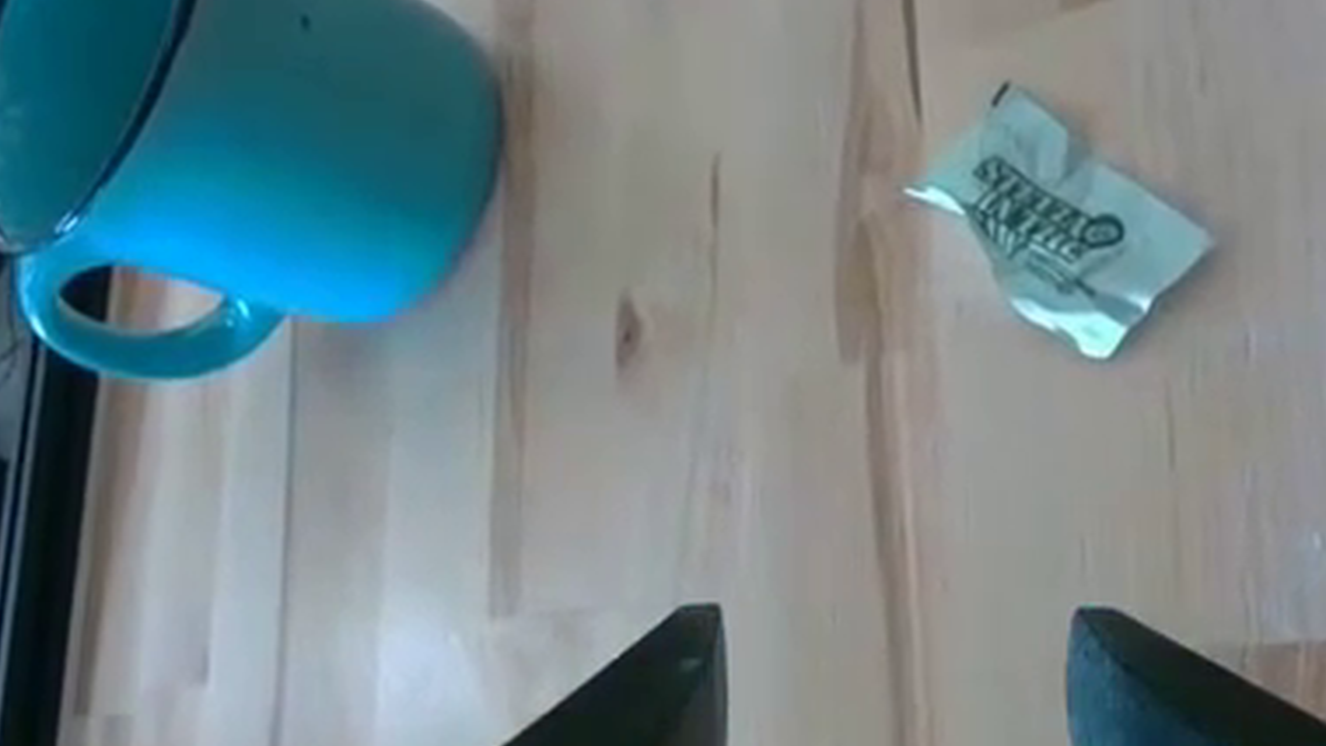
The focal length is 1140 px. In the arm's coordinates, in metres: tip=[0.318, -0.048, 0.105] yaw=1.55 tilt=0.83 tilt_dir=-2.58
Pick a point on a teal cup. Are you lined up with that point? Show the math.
Teal cup: at (232, 99)
Where the gripper would land if lowered vertically: (1169, 729)
Offset right in the picture ≈ -0.174 m
Offset up in the picture ≈ 0.141 m
Picture right, in the arm's axes = (cos(yaw), sin(yaw)) = (cos(1.55), sin(1.55)) = (0.021, 1.000)
Picture up, in the arm's axes = (-sin(yaw), cos(yaw)) = (-1.000, 0.021)
Move = offset right · picture right + offset up · picture up = -0.174 · (0.021, 1.000) + 0.141 · (-1.000, 0.021) = (-0.145, -0.171) m
Goal = tip + move = (0.318, -0.048) + (-0.145, -0.171) = (0.173, -0.219) m
Length of the move = √((-0.145)² + (-0.171)²) = 0.224 m
Lined up (within 0.02 m)? 0.224 ≥ 0.02, so no
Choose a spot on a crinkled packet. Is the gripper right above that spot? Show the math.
Crinkled packet: at (1086, 239)
Where the gripper would land if lowered vertically: (1169, 729)
Offset right in the picture ≈ -0.004 m
Offset up in the picture ≈ 0.090 m
Picture right, in the arm's axes = (cos(yaw), sin(yaw)) = (cos(1.55), sin(1.55)) = (0.021, 1.000)
Picture up, in the arm's axes = (-sin(yaw), cos(yaw)) = (-1.000, 0.021)
Move = offset right · picture right + offset up · picture up = -0.004 · (0.021, 1.000) + 0.090 · (-1.000, 0.021) = (-0.090, -0.002) m
Goal = tip + move = (0.318, -0.048) + (-0.090, -0.002) = (0.228, -0.050) m
Length of the move = √((-0.090)² + (-0.002)²) = 0.090 m
Lined up (within 0.02 m)? 0.090 ≥ 0.02, so no
